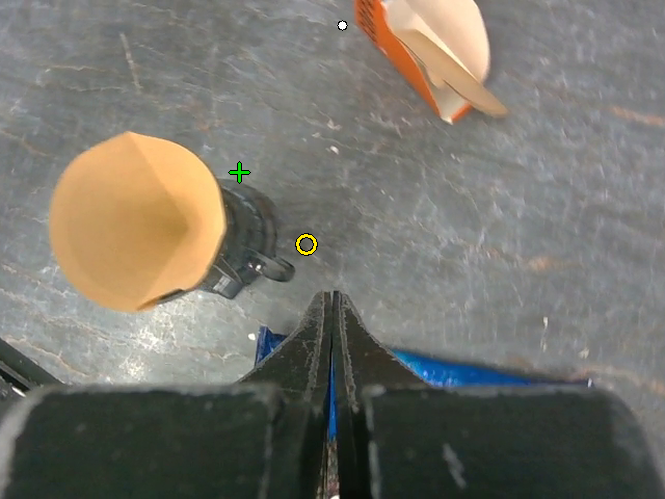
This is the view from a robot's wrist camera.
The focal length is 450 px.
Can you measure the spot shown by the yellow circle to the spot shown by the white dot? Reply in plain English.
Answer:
They're about 22.6 cm apart.
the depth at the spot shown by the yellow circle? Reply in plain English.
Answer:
It's 44.8 cm away.
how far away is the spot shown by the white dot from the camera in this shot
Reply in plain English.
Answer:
It's roughly 45.3 cm from the lens.
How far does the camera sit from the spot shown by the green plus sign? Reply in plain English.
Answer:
About 45.5 cm from the camera.
